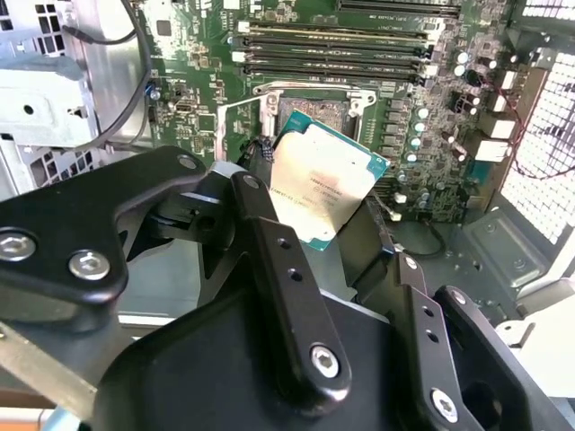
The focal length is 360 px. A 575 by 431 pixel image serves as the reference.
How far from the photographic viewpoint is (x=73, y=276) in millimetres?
61

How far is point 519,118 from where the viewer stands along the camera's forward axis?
27.8 cm

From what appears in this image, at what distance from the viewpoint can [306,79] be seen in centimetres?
29.1

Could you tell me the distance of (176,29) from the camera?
10.80 inches

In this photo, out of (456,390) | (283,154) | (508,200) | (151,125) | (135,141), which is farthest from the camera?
(135,141)

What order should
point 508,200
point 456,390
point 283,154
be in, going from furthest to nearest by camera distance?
point 508,200 > point 283,154 > point 456,390

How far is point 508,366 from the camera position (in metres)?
0.092

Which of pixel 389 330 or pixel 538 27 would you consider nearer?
pixel 389 330

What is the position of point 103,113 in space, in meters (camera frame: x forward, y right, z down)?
(0.323, -0.167, -0.091)

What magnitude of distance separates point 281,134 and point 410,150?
215 millimetres

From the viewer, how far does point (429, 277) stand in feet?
0.968

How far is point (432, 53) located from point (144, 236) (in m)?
0.255

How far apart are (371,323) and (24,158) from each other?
0.884 feet

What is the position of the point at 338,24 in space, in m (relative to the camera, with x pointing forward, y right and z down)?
(0.270, 0.040, -0.144)

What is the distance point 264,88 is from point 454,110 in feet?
0.525

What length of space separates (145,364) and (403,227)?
0.328m

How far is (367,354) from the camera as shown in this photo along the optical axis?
8.1cm

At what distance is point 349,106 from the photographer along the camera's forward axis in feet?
0.987

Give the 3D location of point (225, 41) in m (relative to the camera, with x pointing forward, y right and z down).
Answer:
(0.278, -0.047, -0.134)

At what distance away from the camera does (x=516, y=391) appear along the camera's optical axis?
86mm

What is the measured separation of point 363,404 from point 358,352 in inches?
0.51

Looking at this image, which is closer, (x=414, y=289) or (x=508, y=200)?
(x=414, y=289)

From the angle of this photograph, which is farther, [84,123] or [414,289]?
[84,123]
